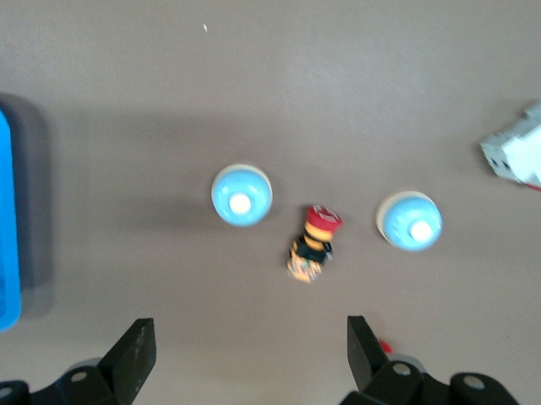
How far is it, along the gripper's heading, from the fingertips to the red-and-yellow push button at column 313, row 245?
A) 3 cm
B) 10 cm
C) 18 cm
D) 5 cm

C) 18 cm

